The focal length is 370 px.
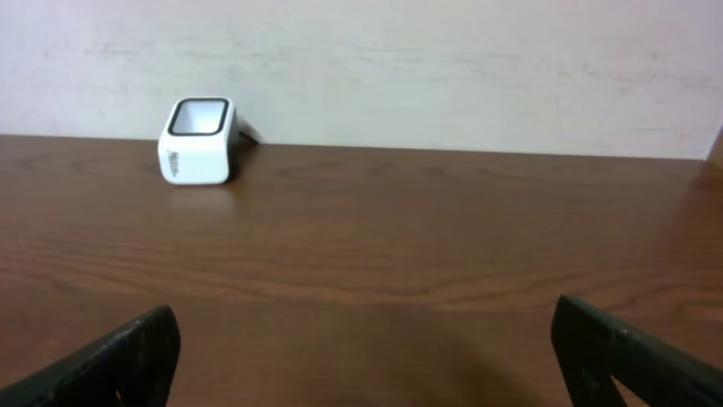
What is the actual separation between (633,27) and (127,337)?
63.8 cm

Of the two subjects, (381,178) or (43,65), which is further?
(43,65)

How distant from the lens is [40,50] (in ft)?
1.80

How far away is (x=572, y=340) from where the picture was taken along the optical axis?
87mm

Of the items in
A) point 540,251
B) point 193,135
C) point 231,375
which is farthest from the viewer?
point 193,135

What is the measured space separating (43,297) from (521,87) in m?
0.61

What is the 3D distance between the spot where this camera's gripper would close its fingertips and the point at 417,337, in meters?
0.21

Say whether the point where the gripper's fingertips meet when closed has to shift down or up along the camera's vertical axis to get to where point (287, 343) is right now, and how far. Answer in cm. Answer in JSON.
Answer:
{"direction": "down", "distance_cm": 7.4}

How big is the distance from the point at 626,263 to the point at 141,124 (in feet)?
2.28

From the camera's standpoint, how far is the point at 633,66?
50.9cm

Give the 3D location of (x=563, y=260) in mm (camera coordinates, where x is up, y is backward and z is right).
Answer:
(-59, -369, 207)

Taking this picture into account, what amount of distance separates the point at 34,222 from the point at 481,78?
0.59 metres

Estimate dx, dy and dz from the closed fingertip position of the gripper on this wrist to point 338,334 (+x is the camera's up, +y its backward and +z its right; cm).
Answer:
(-6.9, -19.4, -1.5)

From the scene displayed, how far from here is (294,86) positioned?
21.77 inches

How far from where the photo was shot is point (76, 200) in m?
0.45

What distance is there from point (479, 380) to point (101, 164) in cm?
56.5

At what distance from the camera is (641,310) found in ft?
1.03

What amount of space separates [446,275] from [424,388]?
12.0cm

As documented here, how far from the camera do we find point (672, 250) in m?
0.39

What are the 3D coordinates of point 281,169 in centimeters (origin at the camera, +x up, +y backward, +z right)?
(4.8, -53.1, -11.0)

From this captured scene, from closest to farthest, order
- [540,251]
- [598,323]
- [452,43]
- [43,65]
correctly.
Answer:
[598,323], [540,251], [452,43], [43,65]

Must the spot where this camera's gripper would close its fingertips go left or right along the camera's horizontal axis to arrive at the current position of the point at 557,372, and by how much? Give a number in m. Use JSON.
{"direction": "right", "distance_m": 0.144}

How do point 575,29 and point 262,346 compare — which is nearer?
point 262,346

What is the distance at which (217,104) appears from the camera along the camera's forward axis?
1.661 ft

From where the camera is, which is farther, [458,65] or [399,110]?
[399,110]

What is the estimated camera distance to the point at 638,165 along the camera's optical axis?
1.851 feet

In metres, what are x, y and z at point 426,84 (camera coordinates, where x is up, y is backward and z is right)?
(0.174, -0.540, 0.101)
